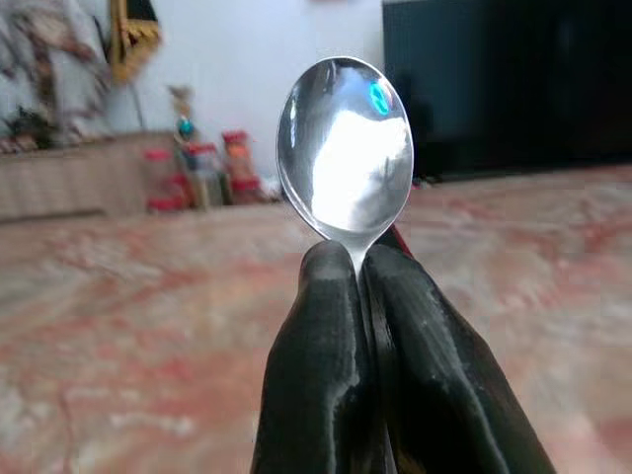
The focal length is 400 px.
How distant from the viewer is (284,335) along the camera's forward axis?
6.6cm

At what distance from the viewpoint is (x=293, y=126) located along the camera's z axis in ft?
0.38

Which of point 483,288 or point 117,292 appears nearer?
point 483,288

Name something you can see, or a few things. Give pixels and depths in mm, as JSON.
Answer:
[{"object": "spoon", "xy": [346, 148], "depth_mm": 117}]

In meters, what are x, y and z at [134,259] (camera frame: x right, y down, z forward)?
(-0.288, 0.046, 0.634)

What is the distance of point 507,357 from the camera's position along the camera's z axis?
317 millimetres

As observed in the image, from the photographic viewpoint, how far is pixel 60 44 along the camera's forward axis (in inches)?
46.85

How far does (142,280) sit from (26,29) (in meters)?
1.09

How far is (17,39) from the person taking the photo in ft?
3.85

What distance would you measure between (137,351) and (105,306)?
0.432 ft

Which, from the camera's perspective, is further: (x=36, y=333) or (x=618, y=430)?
(x=36, y=333)

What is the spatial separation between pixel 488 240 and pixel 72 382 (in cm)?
51.6

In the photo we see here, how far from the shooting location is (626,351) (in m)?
0.31

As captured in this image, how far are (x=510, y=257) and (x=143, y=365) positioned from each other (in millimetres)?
432

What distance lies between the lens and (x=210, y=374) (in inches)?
13.24

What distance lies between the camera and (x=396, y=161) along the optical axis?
0.12m

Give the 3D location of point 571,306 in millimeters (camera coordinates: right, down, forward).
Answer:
(244, 72, 375)

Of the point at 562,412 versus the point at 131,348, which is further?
the point at 131,348
